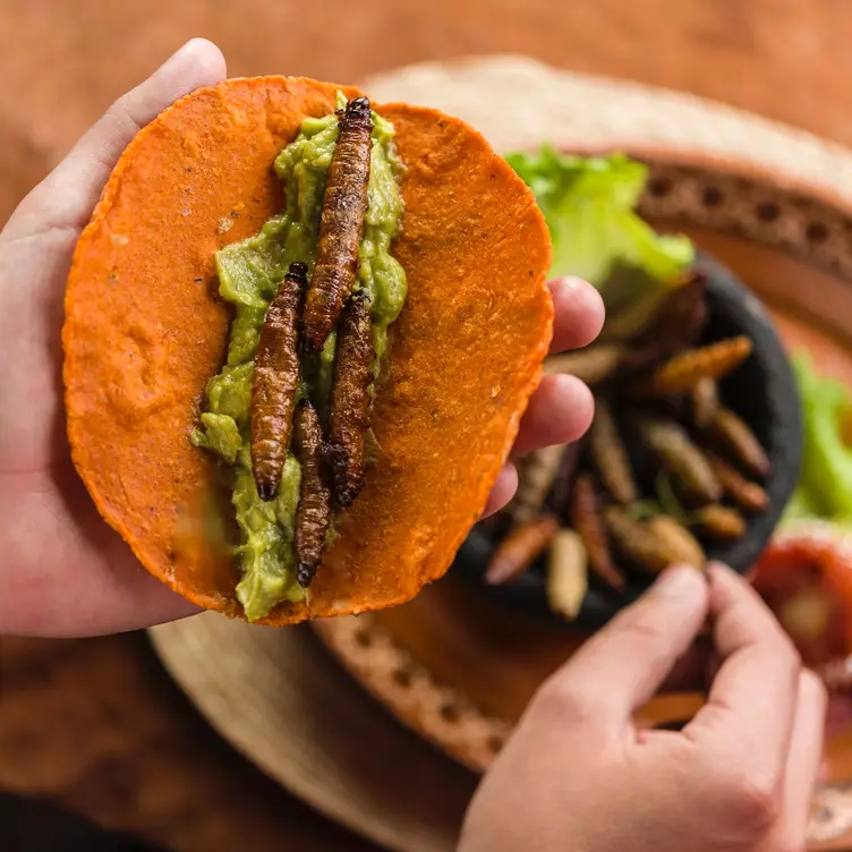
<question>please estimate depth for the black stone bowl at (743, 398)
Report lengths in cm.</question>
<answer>Around 44.8 centimeters.</answer>
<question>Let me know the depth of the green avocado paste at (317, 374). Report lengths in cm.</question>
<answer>Around 32.3 centimeters.</answer>
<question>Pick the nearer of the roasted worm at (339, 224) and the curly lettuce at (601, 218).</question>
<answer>The roasted worm.</answer>
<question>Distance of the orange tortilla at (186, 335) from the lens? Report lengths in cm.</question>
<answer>Around 32.1 centimeters.</answer>
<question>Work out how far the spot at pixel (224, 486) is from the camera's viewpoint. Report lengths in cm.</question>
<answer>Around 32.3 centimeters.</answer>
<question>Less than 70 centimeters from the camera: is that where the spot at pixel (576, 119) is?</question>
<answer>Yep.</answer>
